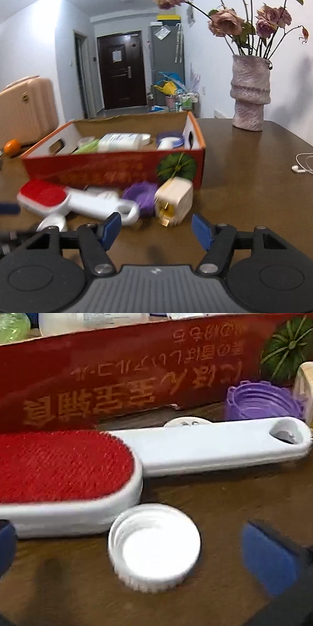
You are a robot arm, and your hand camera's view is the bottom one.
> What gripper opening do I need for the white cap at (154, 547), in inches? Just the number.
1.6
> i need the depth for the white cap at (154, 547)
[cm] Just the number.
17.4
